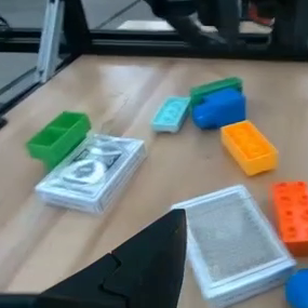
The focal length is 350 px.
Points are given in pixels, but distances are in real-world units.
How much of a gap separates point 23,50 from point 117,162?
44.3 cm

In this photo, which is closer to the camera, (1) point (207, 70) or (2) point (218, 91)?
(2) point (218, 91)

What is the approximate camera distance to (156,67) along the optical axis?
0.57 meters

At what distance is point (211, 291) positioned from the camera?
0.22 metres

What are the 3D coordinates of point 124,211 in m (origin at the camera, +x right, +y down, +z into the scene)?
(-0.025, 0.052, 0.322)

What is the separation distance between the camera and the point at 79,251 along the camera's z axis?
11.65 inches

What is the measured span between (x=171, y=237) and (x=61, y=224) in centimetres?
25.9

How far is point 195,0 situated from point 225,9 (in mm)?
40

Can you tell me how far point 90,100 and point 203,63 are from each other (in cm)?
18.7

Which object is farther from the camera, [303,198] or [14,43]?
[14,43]

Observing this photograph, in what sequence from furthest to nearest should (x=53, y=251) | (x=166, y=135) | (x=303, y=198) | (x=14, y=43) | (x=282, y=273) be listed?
(x=14, y=43) → (x=166, y=135) → (x=53, y=251) → (x=303, y=198) → (x=282, y=273)

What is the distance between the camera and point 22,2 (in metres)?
3.82

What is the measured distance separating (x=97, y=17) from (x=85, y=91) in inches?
120.78

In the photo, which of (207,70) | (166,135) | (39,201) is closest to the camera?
(39,201)

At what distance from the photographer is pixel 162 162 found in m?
0.37

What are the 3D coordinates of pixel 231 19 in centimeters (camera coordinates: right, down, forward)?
(4.8, -8.3, 21.0)

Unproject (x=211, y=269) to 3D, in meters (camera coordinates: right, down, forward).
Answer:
(0.040, 0.080, 0.236)

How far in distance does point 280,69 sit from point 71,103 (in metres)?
0.30

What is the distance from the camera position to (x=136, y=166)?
367 millimetres

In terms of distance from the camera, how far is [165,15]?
282 mm

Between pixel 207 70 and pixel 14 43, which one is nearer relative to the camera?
pixel 207 70

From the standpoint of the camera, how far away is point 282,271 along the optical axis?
0.738ft

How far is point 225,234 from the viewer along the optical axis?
0.26 metres
